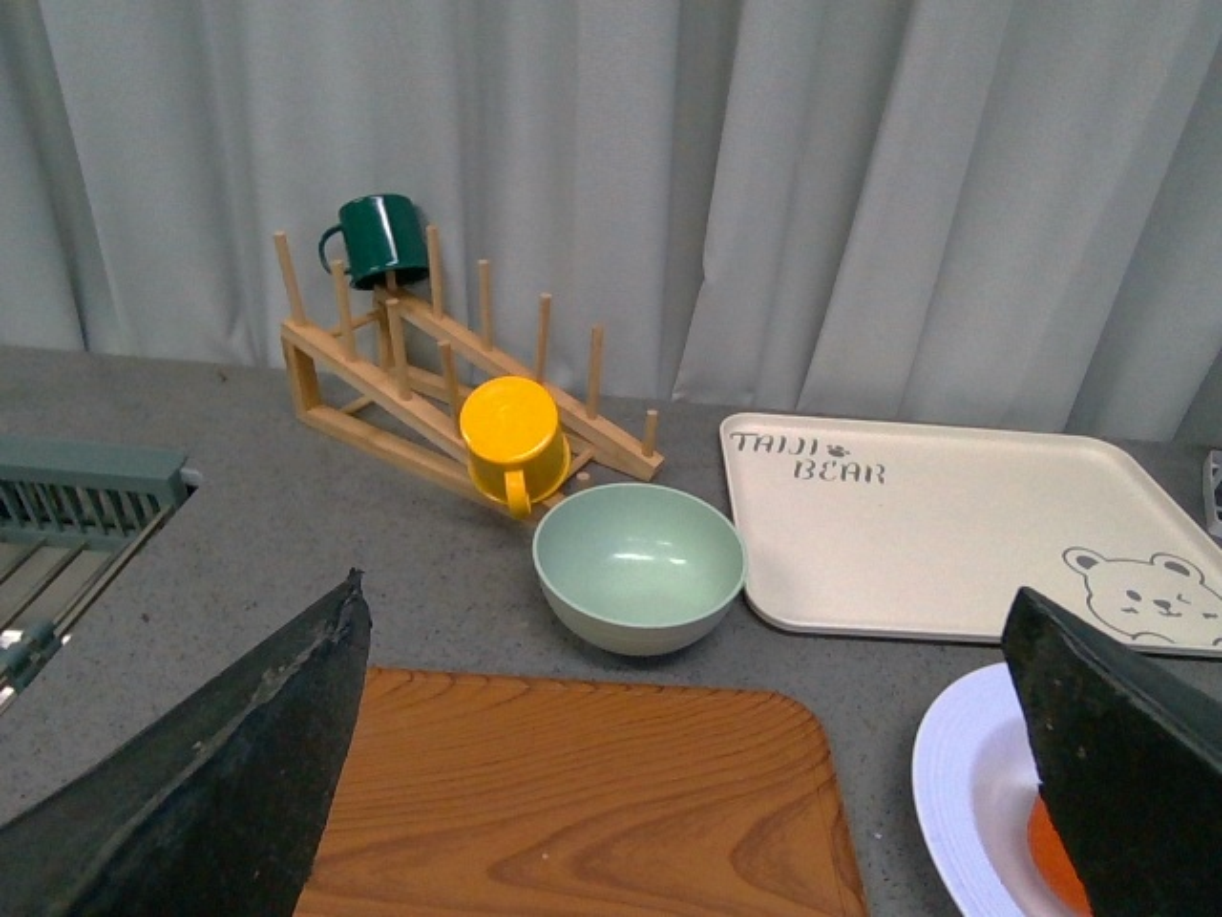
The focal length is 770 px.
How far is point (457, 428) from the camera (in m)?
0.595
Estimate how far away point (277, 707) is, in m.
0.075
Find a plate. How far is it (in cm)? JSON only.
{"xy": [974, 765], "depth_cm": 40.6}
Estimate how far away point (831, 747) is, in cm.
43.6
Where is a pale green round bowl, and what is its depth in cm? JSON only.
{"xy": [638, 562], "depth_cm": 54.0}
